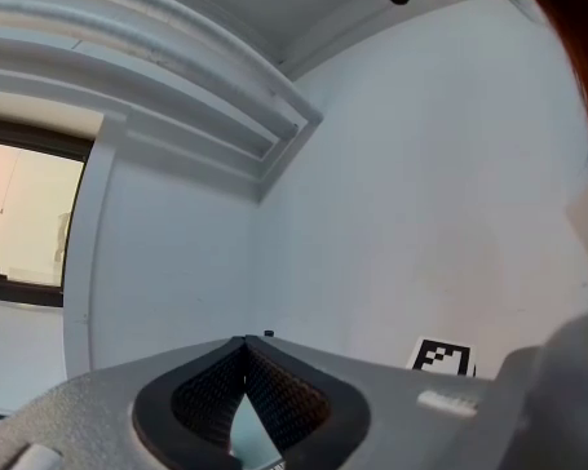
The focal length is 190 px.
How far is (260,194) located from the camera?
4.519ft

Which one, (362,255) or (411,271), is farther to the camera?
(362,255)

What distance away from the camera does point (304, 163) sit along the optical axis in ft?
3.85

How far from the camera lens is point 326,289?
3.103ft

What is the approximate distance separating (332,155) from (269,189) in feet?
1.60

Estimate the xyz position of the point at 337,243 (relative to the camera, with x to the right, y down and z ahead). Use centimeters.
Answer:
(21.3, 4.0, 95.8)

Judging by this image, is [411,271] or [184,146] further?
[184,146]

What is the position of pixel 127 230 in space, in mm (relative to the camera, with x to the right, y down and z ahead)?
(-752, -27, 687)

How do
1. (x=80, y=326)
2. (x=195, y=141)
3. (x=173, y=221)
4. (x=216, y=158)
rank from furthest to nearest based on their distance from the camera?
(x=216, y=158) → (x=195, y=141) → (x=173, y=221) → (x=80, y=326)

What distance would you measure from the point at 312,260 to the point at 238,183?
695 mm

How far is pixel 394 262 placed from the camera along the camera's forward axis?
78.1 centimetres

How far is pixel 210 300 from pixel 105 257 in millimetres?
593

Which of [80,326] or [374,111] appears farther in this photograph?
[374,111]

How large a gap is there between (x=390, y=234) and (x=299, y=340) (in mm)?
691

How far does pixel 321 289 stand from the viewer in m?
0.96

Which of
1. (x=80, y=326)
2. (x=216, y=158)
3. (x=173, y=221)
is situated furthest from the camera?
(x=216, y=158)

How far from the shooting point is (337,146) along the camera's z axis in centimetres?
104.2

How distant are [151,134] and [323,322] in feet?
4.34

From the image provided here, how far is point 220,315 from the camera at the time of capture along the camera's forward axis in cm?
103.4

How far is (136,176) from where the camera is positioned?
0.73m

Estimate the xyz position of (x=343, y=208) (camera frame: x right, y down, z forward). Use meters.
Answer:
(0.243, -0.130, 0.972)

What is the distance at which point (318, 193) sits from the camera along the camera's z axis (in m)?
1.08

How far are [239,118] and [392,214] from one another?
105.3cm
